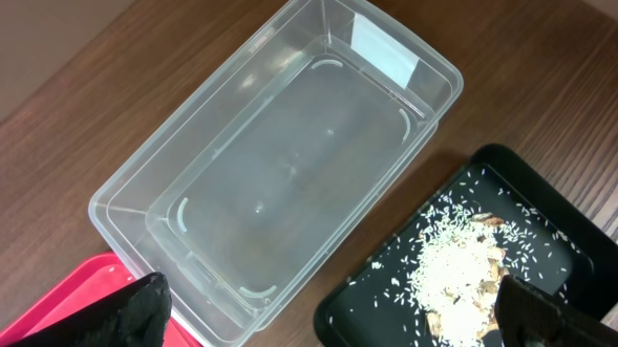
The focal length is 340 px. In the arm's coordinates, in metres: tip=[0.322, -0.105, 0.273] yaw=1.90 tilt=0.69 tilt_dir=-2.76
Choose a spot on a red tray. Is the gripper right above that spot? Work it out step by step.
Red tray: at (101, 276)
Where the gripper would land: (343, 264)
Gap right in the image ≈ -0.272 m
Gap up in the image ≈ -0.017 m
Image right, in the arm's axes = (cos(yaw), sin(yaw)) = (cos(1.90), sin(1.90)) = (-0.323, 0.946)
Image up, in the arm's axes = (-sin(yaw), cos(yaw)) = (-0.946, -0.323)
Move = gap right × image right + gap up × image up = -0.272 × (-0.323, 0.946) + (-0.017) × (-0.946, -0.323) = (0.104, -0.252) m
Goal = tip + move = (0.322, -0.105) + (0.104, -0.252) = (0.426, -0.357) m
Distance to move = √(0.104² + (-0.252)²) = 0.273 m
Lined up (within 0.02 m)? 0.273 ≥ 0.02, so no
